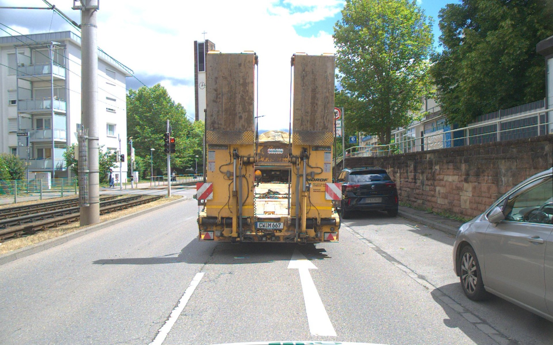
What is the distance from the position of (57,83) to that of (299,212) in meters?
43.5

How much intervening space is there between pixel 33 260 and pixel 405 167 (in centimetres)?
1277

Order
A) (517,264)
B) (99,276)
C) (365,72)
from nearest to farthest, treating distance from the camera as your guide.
(517,264) < (99,276) < (365,72)

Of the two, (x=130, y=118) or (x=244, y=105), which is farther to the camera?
(x=130, y=118)

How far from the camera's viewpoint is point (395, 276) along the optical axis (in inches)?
269

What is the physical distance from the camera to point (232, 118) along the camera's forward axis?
8083 mm

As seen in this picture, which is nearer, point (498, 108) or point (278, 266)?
point (278, 266)

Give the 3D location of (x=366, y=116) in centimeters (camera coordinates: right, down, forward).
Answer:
(461, -274, 2500)

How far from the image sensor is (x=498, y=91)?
16.4 m

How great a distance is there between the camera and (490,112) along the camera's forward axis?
16.8 metres

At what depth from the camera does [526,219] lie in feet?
15.3

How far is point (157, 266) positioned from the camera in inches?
293

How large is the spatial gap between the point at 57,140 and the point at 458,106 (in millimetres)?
37377

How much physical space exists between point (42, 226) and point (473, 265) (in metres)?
12.0

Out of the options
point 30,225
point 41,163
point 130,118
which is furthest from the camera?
point 130,118

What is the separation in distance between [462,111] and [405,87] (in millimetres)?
8324

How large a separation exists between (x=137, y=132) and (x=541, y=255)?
6845cm

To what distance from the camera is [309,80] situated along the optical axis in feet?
26.7

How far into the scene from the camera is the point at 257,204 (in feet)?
29.8

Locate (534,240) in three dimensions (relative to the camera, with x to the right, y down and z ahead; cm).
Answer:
(234, 62, 430)

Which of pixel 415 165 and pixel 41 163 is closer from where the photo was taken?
pixel 415 165

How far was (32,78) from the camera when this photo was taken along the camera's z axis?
141 ft

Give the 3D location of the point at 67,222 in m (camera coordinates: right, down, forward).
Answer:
(-6.81, 1.62, 14.82)
